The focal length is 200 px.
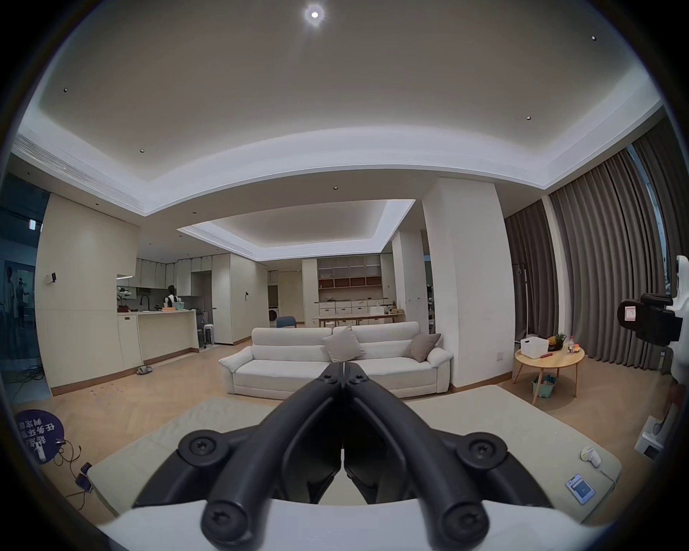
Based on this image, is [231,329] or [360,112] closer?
[360,112]

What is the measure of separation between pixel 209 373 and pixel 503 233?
14.805ft

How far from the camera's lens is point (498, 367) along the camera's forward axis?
5.636 ft

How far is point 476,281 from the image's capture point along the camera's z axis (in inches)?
71.61

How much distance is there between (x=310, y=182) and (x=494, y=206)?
6.994ft

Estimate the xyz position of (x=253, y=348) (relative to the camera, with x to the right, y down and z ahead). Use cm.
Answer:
(-129.0, 101.4, 258.0)

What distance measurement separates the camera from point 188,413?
80.4cm

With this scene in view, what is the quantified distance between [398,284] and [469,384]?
282.1 cm

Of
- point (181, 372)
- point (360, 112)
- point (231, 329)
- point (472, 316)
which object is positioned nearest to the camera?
point (360, 112)

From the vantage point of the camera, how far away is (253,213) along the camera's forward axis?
328.1cm

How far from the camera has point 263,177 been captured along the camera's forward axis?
6.055 feet

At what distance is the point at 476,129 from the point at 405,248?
8.741 ft

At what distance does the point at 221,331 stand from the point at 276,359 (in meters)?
3.100

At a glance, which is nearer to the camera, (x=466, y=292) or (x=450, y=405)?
(x=450, y=405)

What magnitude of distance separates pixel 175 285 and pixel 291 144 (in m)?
5.741

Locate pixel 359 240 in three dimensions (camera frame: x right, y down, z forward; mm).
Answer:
(393, -972, 5528)

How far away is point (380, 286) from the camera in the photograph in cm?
567.4

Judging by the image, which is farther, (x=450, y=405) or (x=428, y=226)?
(x=428, y=226)

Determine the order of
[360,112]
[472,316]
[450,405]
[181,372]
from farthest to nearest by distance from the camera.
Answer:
[181,372] → [472,316] → [360,112] → [450,405]

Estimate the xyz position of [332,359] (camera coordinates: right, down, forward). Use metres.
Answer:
(-0.149, 1.012, 2.353)

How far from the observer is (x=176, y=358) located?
298.4 centimetres

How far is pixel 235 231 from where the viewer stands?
13.371ft

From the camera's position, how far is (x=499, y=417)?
0.663 m
